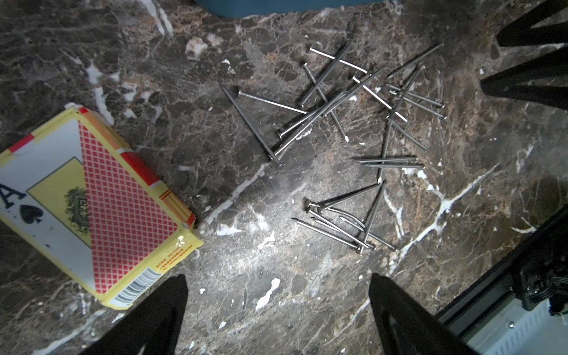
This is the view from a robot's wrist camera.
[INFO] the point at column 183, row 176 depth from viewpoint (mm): 148
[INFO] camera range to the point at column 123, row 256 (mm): 124
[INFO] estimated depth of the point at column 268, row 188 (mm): 168
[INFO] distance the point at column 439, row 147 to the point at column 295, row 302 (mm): 216
